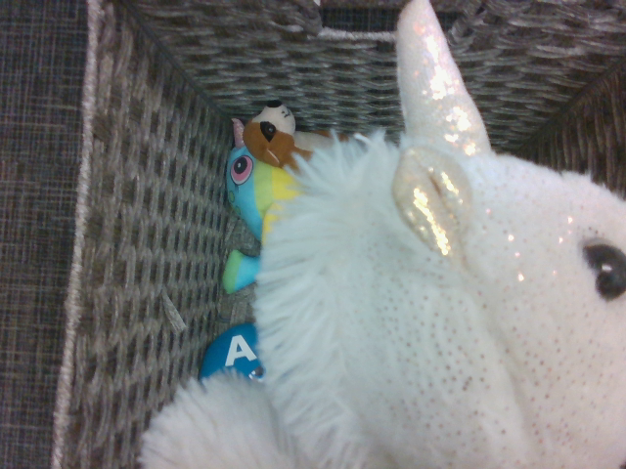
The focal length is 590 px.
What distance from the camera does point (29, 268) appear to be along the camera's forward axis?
44.6 centimetres

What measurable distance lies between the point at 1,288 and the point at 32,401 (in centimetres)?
8.6

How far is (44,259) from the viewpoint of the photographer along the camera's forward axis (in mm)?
447

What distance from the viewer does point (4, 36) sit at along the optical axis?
454 mm

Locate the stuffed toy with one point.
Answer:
(439, 321)

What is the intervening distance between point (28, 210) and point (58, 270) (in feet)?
0.16

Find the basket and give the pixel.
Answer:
[126, 225]

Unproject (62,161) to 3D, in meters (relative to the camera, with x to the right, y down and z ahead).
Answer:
(-0.190, -0.051, 0.451)

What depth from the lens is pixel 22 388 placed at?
439 mm

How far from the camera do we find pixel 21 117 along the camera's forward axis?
0.45m

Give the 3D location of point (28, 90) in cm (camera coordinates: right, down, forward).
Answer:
(-21.6, -10.5, 45.4)

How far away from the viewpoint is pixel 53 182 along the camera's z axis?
450 millimetres

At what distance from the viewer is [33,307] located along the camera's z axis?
1.457 feet

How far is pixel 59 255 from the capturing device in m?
0.45
